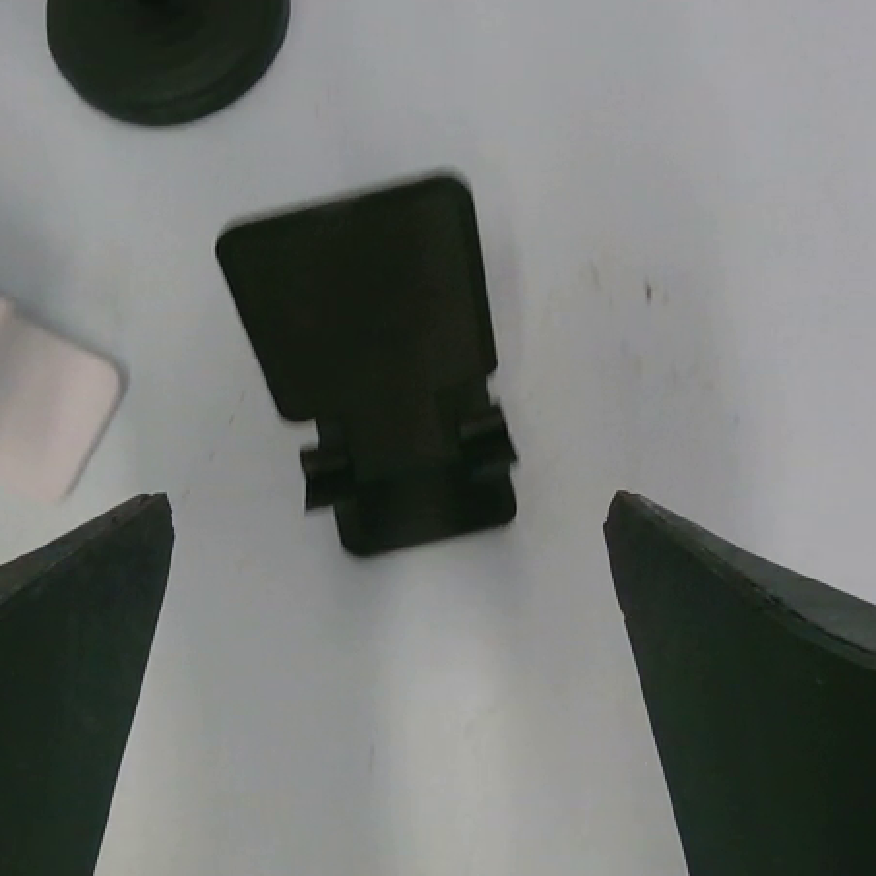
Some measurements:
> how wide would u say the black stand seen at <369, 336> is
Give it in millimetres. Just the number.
67
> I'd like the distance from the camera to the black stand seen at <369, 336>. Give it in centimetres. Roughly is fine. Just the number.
22
